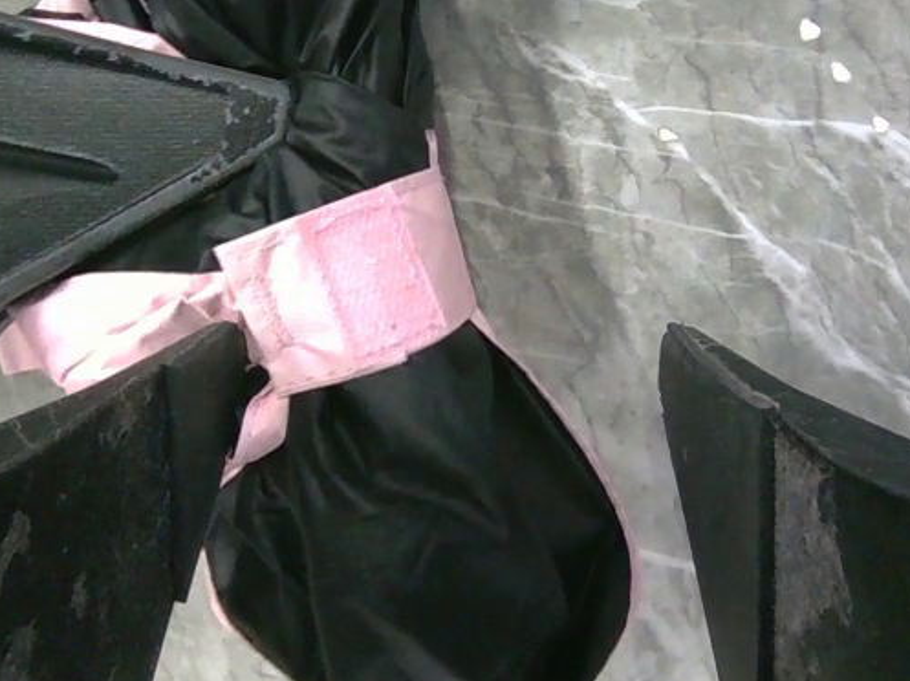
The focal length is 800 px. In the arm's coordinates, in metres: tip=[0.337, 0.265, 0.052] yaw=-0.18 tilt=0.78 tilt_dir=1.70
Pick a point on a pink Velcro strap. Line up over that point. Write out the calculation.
Pink Velcro strap: pixel (341, 288)
Going straight down, the gripper lands at: (450, 342)
Error right in the picture ≈ -0.015 m
Error up in the picture ≈ 0.012 m
Picture right, in the arm's axes = (cos(yaw), sin(yaw)) = (cos(-0.18), sin(-0.18)) = (0.984, -0.179)
Picture up, in the arm's axes = (-sin(yaw), cos(yaw)) = (0.179, 0.984)
Move = error right × picture right + error up × picture up = -0.015 × (0.984, -0.179) + 0.012 × (0.179, 0.984) = (-0.013, 0.014) m
New position = tip + move = (0.337, 0.265) + (-0.013, 0.014) = (0.324, 0.279) m
Distance to move = √((-0.013)² + 0.014²) = 0.019 m
Lined up to begin with (within 0.02 m)? 0.019 < 0.02, so yes
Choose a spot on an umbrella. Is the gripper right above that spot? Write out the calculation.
Umbrella: pixel (407, 540)
Going straight down, the gripper lands at: (450, 342)
Error right in the picture ≈ -0.001 m
Error up in the picture ≈ -0.030 m
Picture right, in the arm's axes = (cos(yaw), sin(yaw)) = (cos(-0.18), sin(-0.18)) = (0.984, -0.179)
Picture up, in the arm's axes = (-sin(yaw), cos(yaw)) = (0.179, 0.984)
Move = error right × picture right + error up × picture up = -0.001 × (0.984, -0.179) + (-0.030) × (0.179, 0.984) = (-0.006, -0.029) m
New position = tip + move = (0.337, 0.265) + (-0.006, -0.029) = (0.331, 0.236) m
Distance to move = √((-0.006)² + (-0.029)²) = 0.030 m
Lined up (within 0.02 m)? 0.030 ≥ 0.02, so no
